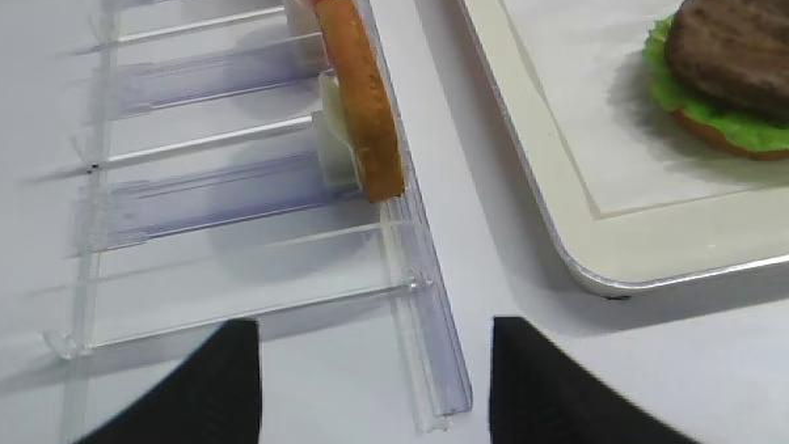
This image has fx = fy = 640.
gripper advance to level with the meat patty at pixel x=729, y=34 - 9 inches
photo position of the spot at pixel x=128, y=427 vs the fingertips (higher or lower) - Lower
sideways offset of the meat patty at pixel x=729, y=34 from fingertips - Right: 7 inches
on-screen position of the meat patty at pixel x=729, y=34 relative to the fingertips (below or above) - Above
